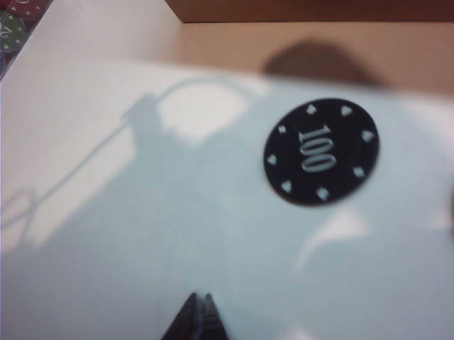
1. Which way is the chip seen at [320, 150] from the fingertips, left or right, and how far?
0.039m to the right
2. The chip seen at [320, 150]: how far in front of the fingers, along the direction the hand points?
0.035m
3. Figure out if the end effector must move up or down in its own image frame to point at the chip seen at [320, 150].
Up
